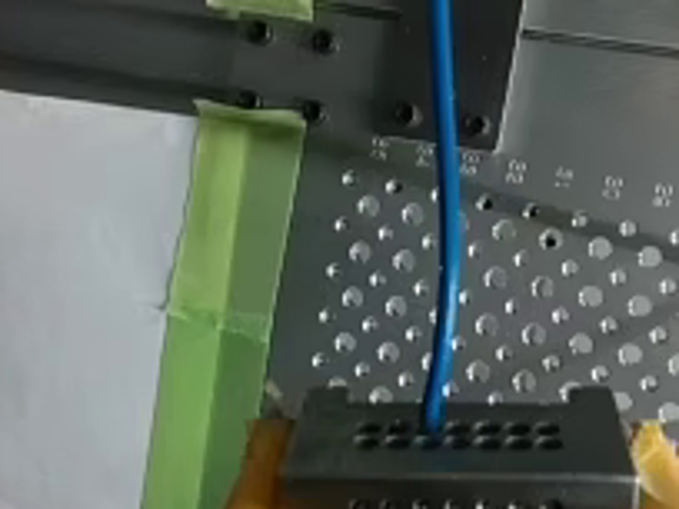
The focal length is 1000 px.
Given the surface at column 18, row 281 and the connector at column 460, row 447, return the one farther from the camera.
The surface at column 18, row 281
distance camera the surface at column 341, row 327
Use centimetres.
43.4 cm
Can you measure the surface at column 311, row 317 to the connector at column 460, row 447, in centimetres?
32.0 cm
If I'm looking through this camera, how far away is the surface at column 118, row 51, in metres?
0.479 m
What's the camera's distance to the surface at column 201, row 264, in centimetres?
45.6 cm
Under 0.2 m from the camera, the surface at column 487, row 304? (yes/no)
No
